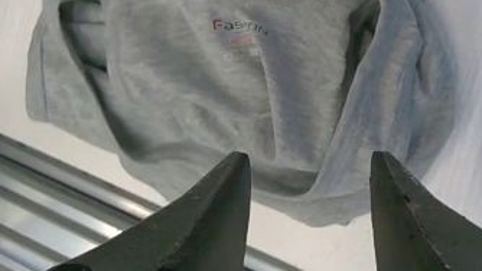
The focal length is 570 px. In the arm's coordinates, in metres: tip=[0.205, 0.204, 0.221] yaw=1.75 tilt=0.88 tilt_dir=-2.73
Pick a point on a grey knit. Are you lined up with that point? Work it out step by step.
Grey knit: at (257, 26)
Going straight down, the gripper lands at: (393, 112)
Gap right in the picture ≈ -0.070 m
Gap up in the picture ≈ 0.045 m
Picture right, in the arm's axes = (cos(yaw), sin(yaw)) = (cos(1.75), sin(1.75)) = (-0.178, 0.984)
Picture up, in the arm's axes = (-sin(yaw), cos(yaw)) = (-0.984, -0.178)
Move = gap right · picture right + gap up · picture up = -0.070 · (-0.178, 0.984) + 0.045 · (-0.984, -0.178) = (-0.032, -0.077) m
Target = tip + move = (0.205, 0.204) + (-0.032, -0.077) = (0.173, 0.127) m
Distance to move = √((-0.032)² + (-0.077)²) = 0.083 m
Lined up (within 0.02 m)? 0.083 ≥ 0.02, so no
